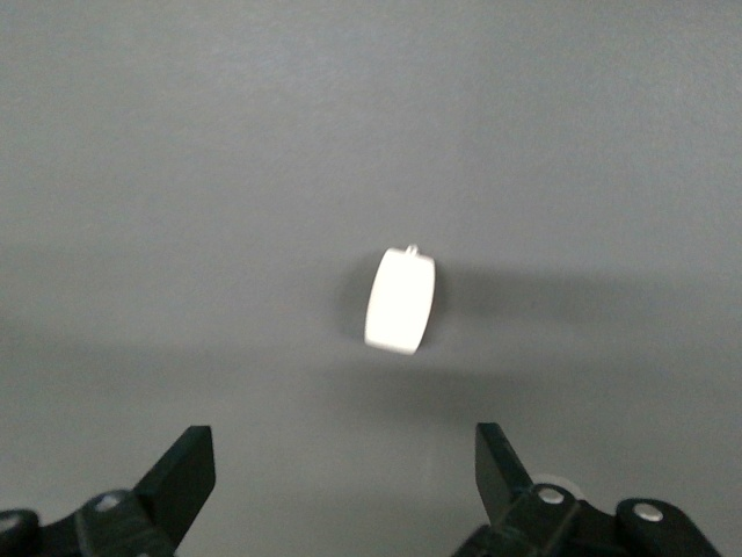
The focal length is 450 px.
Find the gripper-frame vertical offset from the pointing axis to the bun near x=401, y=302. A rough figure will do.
It's 4 centimeters up in the gripper's frame.

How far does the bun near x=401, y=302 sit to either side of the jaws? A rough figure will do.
Close to 3 centimeters to the right.

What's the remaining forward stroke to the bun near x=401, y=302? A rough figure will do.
Something like 11 centimeters.

